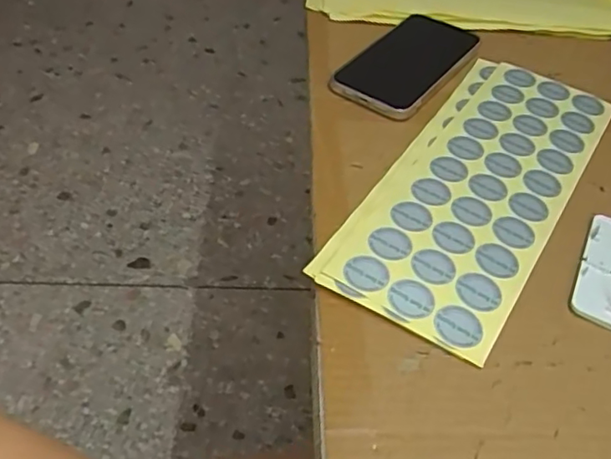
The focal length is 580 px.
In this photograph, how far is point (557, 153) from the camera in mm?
422

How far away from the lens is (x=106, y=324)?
1142mm

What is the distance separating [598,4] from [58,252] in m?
1.110

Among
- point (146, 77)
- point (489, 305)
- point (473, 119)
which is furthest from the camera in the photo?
point (146, 77)

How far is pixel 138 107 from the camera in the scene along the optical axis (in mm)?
1579

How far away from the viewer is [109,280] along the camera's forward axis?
121.3 centimetres

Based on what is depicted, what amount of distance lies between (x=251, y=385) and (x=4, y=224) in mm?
682

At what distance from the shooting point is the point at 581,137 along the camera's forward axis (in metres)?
0.433

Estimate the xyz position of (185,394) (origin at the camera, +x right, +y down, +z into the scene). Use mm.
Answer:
(-220, 302, 1063)

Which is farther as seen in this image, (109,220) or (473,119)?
(109,220)

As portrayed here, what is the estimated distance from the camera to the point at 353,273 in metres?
0.329

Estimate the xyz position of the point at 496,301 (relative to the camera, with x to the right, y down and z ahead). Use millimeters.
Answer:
(108, 40, 325)

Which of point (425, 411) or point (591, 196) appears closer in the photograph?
point (425, 411)

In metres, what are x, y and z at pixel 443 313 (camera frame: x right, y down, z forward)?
(0.075, 0.046, 0.316)

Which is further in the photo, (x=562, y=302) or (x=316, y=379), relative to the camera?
(x=562, y=302)

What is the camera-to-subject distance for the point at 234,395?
1060mm

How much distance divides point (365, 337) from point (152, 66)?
5.044 feet

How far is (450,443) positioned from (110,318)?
99.3 cm

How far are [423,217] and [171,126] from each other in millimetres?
1274

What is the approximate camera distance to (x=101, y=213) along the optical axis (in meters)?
1.324

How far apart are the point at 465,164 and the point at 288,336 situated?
0.797m

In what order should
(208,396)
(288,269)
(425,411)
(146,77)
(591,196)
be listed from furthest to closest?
(146,77), (288,269), (208,396), (591,196), (425,411)

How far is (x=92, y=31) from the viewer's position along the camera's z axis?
178.1cm
